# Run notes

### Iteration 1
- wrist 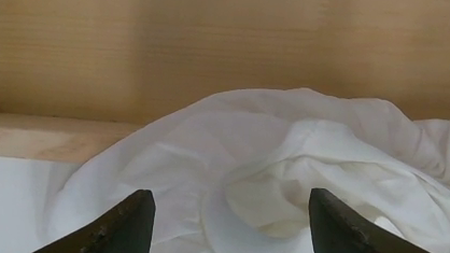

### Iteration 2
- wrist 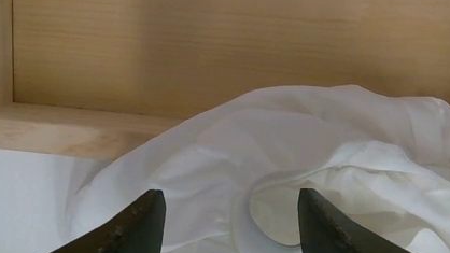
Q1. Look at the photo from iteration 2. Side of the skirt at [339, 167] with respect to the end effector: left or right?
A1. My answer: right.

